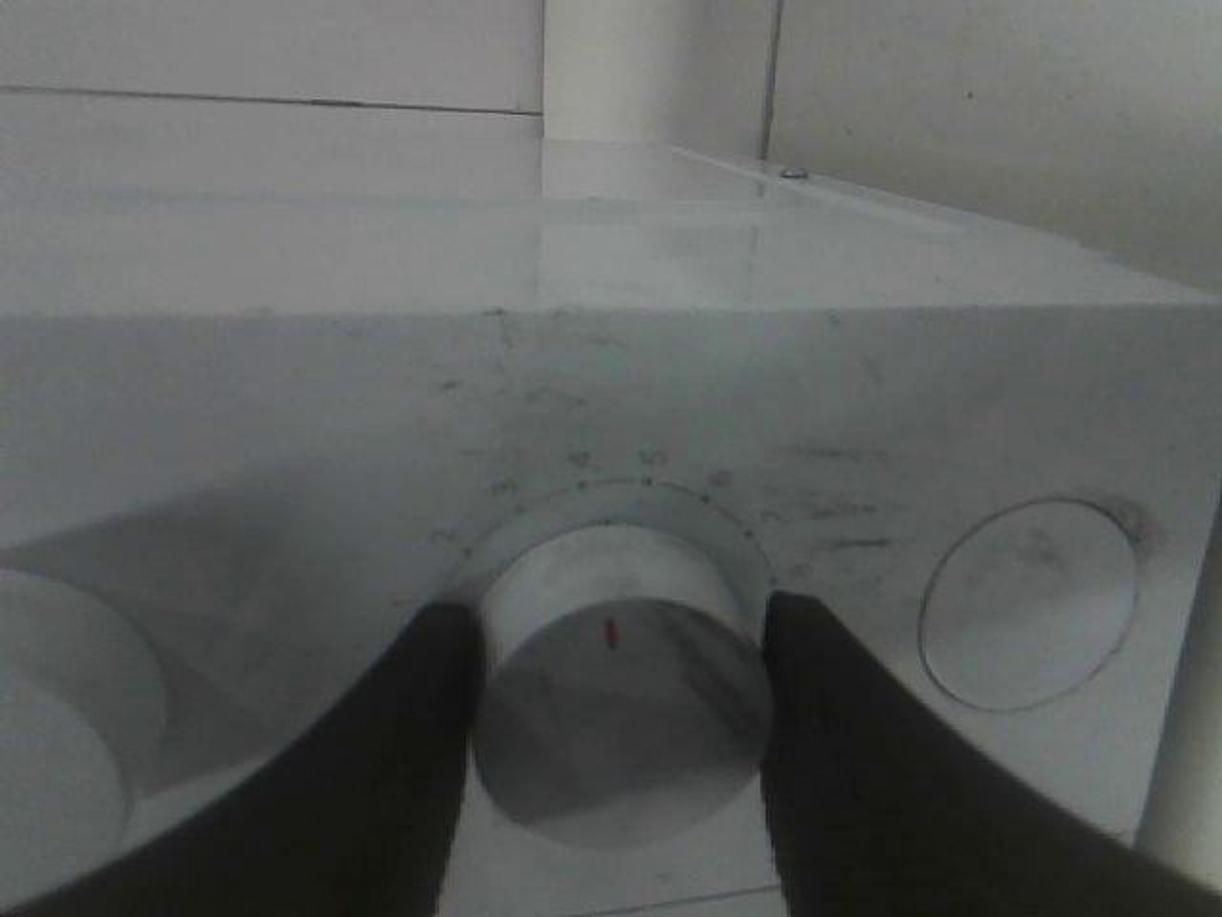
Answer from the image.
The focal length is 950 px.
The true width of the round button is 1.4in.
